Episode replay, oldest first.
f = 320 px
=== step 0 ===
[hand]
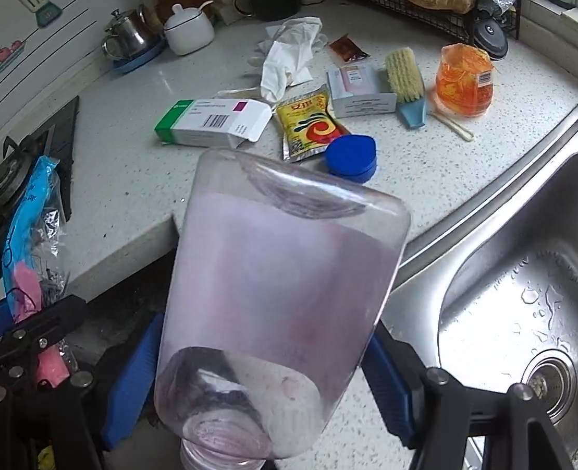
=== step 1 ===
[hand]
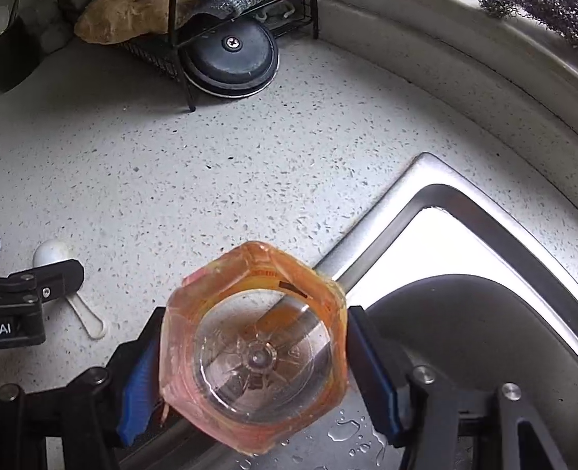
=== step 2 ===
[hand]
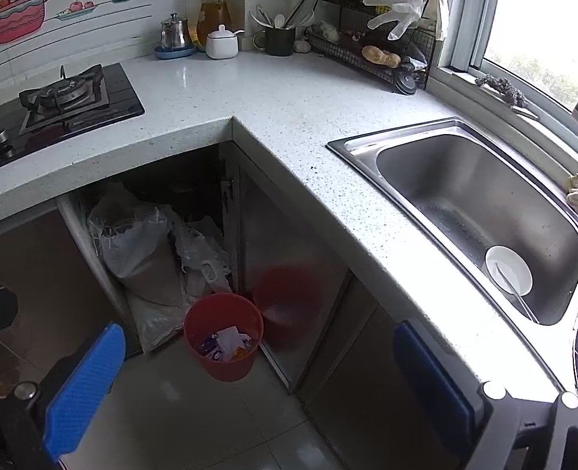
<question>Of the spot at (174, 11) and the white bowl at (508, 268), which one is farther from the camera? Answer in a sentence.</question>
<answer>Depth comparison of the white bowl at (508, 268) and the spot at (174, 11): the farther is the spot at (174, 11).</answer>
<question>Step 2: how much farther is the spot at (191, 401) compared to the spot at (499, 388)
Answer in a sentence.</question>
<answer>Along the depth axis, the spot at (191, 401) lies beyond the spot at (499, 388) by 81.6 centimetres.</answer>
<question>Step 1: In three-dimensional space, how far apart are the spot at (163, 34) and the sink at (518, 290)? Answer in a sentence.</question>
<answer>The real-world distance between the spot at (163, 34) and the sink at (518, 290) is approximately 29.7 centimetres.</answer>
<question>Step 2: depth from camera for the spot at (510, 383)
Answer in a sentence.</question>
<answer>The distance between the lens and the spot at (510, 383) is 23.2 centimetres.</answer>
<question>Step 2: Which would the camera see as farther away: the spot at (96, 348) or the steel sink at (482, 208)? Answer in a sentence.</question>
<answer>Of the two, the spot at (96, 348) and the steel sink at (482, 208), the farther is the steel sink at (482, 208).</answer>
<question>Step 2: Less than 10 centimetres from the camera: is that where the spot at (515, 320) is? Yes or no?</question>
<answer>No.</answer>
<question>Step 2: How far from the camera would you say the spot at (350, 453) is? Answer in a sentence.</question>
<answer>From where the picture was taken, the spot at (350, 453) is about 67.4 centimetres away.</answer>
